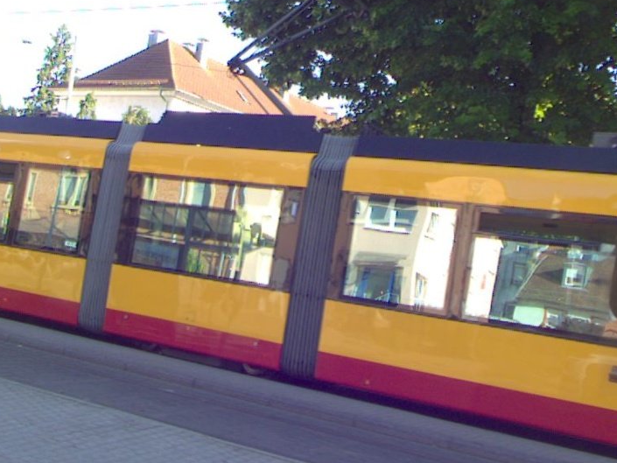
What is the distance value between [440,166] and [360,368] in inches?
98.8

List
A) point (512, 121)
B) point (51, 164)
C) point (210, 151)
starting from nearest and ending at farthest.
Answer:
point (210, 151)
point (51, 164)
point (512, 121)

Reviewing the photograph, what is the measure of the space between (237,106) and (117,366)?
1819 inches

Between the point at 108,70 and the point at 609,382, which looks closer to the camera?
the point at 609,382

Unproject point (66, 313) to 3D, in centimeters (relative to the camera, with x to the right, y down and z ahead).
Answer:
(-361, 117, 1257)

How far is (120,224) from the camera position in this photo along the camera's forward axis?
12446 mm

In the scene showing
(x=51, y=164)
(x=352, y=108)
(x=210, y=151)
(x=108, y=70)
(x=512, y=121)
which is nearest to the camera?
(x=210, y=151)

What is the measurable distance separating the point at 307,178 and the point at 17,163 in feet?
17.0

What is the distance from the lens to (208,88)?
5422 centimetres

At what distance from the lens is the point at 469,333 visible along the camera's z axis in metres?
9.92

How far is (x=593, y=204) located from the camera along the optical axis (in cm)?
952

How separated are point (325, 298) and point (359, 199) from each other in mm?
1258

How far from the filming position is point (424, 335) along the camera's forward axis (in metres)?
10.2

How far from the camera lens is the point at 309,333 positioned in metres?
10.8

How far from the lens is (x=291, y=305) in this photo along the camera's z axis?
11.0 meters

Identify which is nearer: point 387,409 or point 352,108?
point 387,409

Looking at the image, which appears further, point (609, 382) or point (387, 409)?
point (387, 409)

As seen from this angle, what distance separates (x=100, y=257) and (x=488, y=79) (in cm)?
786

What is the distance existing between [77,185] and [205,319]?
18.4ft

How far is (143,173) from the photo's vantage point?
12289mm

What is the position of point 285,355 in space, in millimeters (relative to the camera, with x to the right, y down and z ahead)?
(-304, 1510, 10930)

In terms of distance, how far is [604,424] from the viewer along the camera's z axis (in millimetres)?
9185

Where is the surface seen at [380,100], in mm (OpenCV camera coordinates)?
(1307, -2344, 16253)
